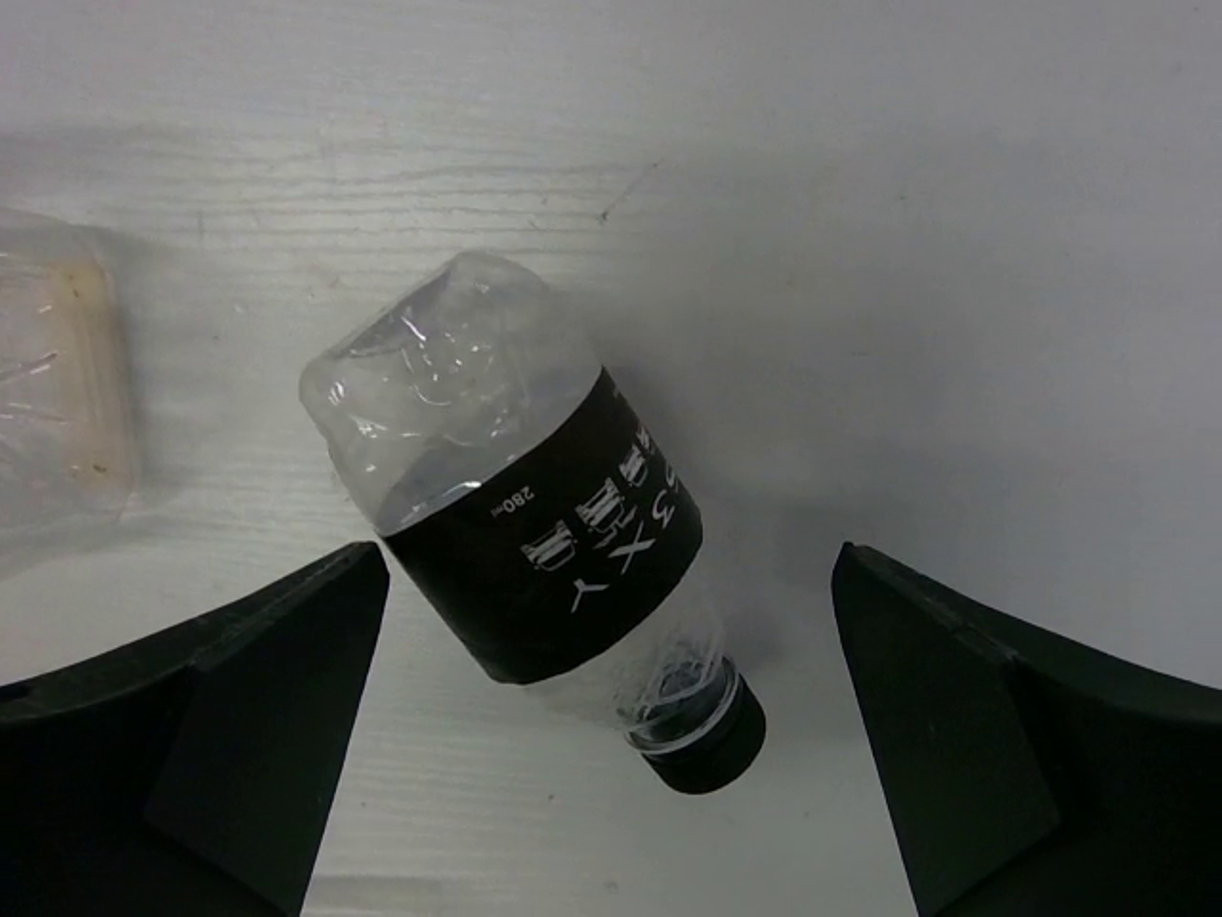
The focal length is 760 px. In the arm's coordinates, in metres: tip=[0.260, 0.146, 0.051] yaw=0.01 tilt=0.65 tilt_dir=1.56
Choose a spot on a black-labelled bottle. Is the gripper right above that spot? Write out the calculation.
Black-labelled bottle: pixel (547, 543)
Where the gripper would land: (604, 560)
Gap right in the picture: about -0.011 m
Gap up in the picture: about 0.006 m
Picture right, in the arm's axes = (cos(yaw), sin(yaw)) = (cos(0.01), sin(0.01)) = (1.000, 0.010)
Picture up, in the arm's axes = (-sin(yaw), cos(yaw)) = (-0.010, 1.000)
Move = gap right * picture right + gap up * picture up = -0.011 * (1.000, 0.010) + 0.006 * (-0.010, 1.000) = (-0.011, 0.006) m
Goal = tip + move = (0.260, 0.146) + (-0.011, 0.006) = (0.249, 0.152) m
Length of the move = sqrt((-0.011)^2 + 0.006^2) = 0.013 m
Lined up (within 0.02 m)? 0.013 < 0.02, so yes
